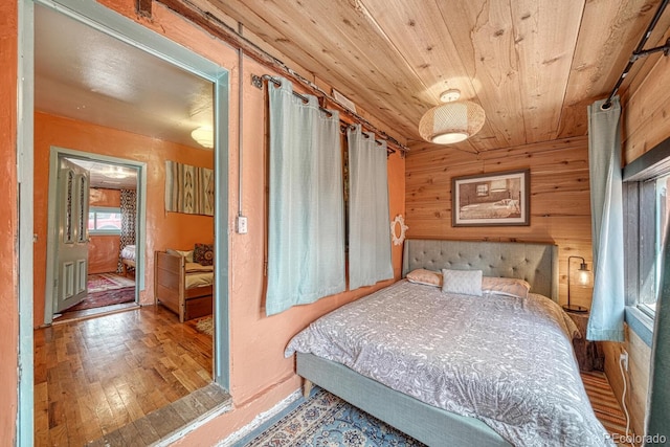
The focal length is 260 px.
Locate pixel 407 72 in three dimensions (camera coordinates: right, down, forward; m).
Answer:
(0.50, -1.04, 1.80)

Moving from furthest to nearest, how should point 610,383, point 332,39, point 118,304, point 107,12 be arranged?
point 118,304 → point 610,383 → point 332,39 → point 107,12

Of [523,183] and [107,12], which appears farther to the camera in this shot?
[523,183]

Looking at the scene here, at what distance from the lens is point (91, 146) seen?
308 cm

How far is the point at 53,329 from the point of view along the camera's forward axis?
2684 millimetres

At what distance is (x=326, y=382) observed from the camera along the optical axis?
5.69 ft

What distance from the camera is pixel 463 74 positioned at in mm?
1776

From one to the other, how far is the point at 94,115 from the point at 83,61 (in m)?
1.29

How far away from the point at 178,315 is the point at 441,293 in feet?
9.92

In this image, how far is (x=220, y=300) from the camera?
5.16 feet

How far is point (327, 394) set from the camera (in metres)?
1.95

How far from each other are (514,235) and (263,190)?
2.83 metres

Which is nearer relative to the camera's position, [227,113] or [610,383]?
[227,113]

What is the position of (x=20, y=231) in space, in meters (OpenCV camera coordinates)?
(-1.12, 0.03, 0.92)

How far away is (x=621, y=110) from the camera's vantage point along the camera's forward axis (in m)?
1.76

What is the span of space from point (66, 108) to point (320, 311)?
3.31 metres

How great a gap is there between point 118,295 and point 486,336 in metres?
5.06

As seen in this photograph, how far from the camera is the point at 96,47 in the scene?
5.63ft

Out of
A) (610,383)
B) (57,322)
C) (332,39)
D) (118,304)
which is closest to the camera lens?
(332,39)

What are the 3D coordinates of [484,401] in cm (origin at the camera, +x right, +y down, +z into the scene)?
(68, 81, 118)

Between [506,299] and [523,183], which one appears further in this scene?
[523,183]

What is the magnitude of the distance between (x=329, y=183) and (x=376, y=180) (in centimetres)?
82

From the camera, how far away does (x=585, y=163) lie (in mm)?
2627
